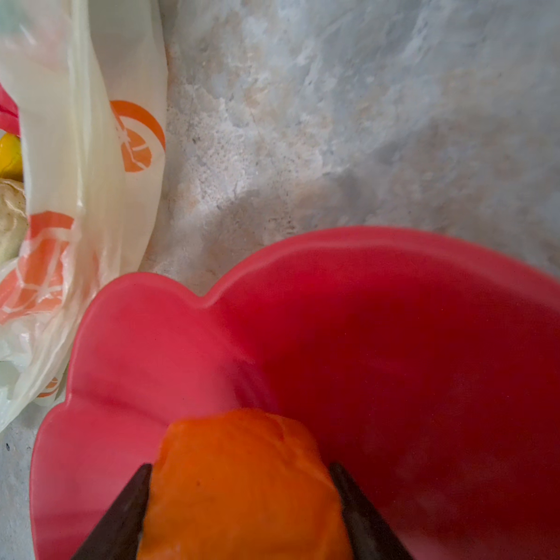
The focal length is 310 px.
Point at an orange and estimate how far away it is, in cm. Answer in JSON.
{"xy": [244, 498], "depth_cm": 6.8}
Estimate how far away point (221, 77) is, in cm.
14.3
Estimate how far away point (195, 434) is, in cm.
8.0
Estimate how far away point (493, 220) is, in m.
0.084
